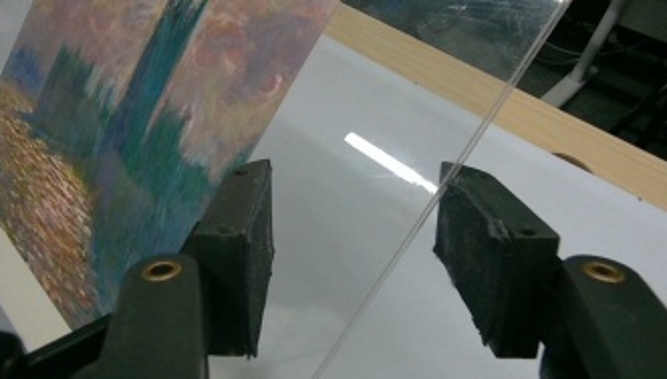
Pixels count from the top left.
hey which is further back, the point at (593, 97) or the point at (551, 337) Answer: The point at (593, 97).
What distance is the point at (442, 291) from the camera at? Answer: Roughly 27.2 centimeters.
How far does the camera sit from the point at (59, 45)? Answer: Roughly 16.5 centimeters.
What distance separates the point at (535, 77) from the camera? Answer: Roughly 156.0 centimeters.
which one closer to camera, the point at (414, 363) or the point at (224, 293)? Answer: The point at (224, 293).
